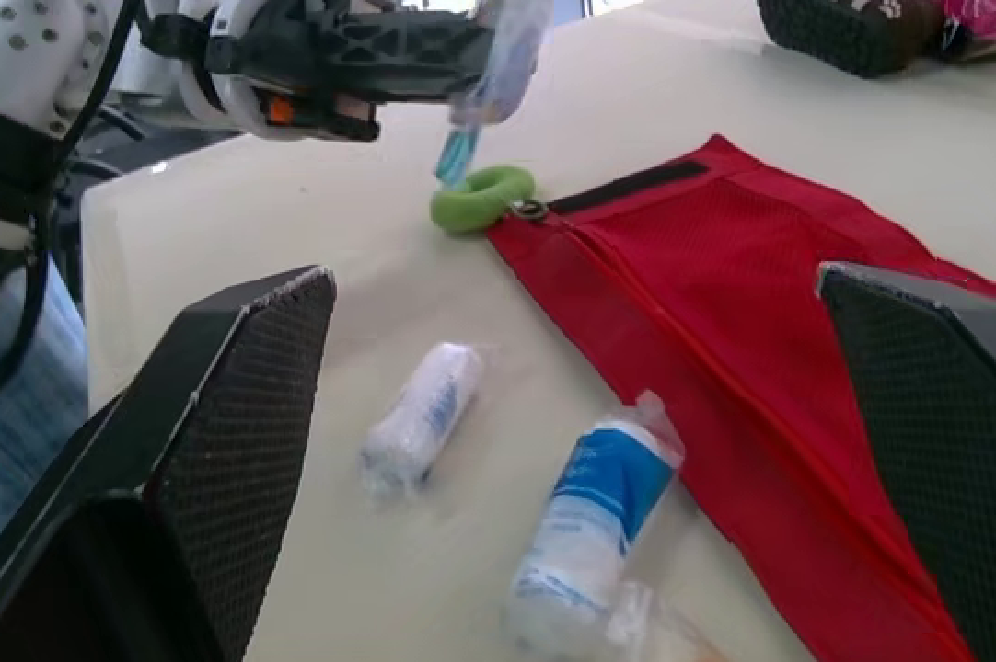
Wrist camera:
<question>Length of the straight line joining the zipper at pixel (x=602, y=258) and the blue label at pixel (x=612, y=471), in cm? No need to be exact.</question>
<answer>about 15 cm</answer>
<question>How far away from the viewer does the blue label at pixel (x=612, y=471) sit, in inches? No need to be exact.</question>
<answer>about 10 in</answer>
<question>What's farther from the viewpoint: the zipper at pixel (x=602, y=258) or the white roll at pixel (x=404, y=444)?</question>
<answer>the zipper</answer>
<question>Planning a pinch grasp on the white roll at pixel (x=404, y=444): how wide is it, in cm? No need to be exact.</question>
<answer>about 3 cm</answer>
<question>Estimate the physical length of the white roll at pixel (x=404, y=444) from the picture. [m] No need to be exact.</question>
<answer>about 0.08 m</answer>
